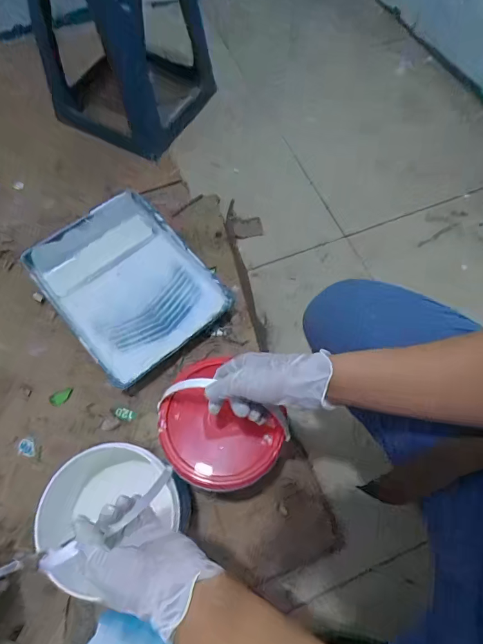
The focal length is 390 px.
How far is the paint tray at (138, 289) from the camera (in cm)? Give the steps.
Edge pixels: (77, 219), (179, 349)
Physical size ≈ 33.9 cm
Size in the image = √((179 - 77)² + (349 - 219)²) = 165 px
Distance = focal length × physical size / size in the image = 390 × 33.9 / 165 = 80.1 cm
